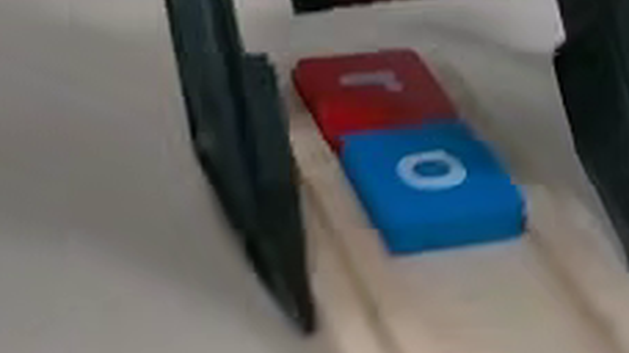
From the image, the width of the blue block is estimated at 3.1 cm.
